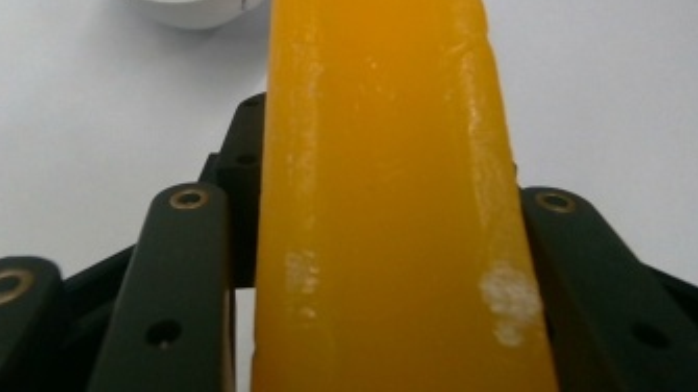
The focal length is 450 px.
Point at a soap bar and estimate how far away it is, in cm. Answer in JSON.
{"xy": [399, 299], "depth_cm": 6.4}
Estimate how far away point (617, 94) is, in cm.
23.8
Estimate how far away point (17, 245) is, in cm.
19.3
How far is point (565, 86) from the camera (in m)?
0.236
